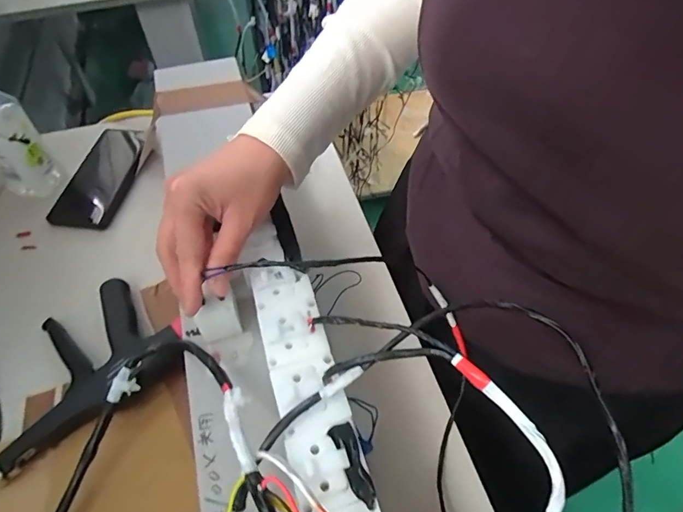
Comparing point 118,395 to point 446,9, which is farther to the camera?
point 118,395

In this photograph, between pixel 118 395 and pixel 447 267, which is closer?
pixel 118 395

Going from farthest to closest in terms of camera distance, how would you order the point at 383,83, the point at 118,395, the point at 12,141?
1. the point at 12,141
2. the point at 383,83
3. the point at 118,395

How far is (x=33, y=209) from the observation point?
499 mm

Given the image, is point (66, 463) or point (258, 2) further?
point (258, 2)

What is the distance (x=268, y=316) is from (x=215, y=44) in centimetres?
98.7

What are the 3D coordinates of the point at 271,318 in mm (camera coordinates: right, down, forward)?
(-53, 47, 311)

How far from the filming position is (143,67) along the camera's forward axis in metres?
2.33

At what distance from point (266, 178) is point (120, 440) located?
0.842 ft

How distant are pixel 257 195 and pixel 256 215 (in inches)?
0.60

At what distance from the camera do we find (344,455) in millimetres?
254

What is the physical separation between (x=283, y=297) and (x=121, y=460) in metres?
0.20

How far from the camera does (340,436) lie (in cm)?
26.4

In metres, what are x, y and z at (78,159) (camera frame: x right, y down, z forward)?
(-0.355, -0.130, 0.548)

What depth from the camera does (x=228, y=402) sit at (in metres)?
0.27

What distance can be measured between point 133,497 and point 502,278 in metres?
0.35

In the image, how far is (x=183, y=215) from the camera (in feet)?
0.93

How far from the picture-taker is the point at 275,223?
35.0cm

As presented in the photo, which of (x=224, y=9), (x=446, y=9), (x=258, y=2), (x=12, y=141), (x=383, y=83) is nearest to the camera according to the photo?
(x=446, y=9)

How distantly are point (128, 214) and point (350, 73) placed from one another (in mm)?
344

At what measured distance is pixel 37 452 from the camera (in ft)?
1.14

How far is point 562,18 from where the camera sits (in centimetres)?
18.6

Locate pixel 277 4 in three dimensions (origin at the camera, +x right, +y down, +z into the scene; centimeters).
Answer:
(-14.8, -57.6, 94.5)
